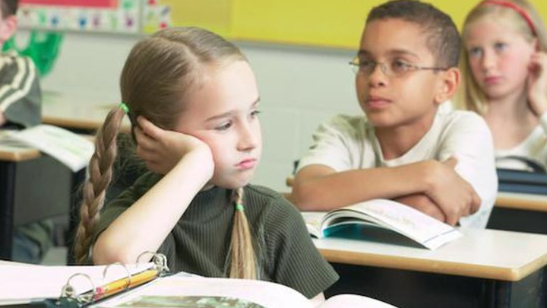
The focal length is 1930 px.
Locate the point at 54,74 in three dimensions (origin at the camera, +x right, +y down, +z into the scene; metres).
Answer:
(-0.92, -0.34, 8.15)

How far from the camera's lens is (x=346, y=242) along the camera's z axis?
3.68 metres

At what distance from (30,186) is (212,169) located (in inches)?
95.2

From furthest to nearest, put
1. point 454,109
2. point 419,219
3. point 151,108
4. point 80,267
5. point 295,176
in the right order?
point 454,109 > point 295,176 > point 419,219 > point 151,108 > point 80,267

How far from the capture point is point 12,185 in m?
5.08

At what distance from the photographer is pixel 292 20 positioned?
24.2 ft

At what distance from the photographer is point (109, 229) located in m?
2.72

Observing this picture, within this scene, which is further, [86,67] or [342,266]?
[86,67]

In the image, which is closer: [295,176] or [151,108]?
[151,108]

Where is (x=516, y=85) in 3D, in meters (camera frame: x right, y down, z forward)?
(0.73, -0.21, 5.79)

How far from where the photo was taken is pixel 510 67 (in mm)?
5779

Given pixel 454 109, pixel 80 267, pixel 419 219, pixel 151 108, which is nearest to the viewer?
pixel 80 267

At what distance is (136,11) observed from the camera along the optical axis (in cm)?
784

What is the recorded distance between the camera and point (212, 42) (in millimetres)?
3141

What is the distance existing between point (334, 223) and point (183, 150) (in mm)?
807

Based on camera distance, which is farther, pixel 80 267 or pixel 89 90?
pixel 89 90

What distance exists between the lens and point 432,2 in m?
7.02

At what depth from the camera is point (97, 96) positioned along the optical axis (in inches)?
315

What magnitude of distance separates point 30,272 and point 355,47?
16.2 ft

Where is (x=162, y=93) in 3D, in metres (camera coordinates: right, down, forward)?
(-0.18, -0.10, 3.09)

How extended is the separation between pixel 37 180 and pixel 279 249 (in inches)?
93.3

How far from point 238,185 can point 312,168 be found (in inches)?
54.2

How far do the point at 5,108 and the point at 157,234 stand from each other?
9.98 ft
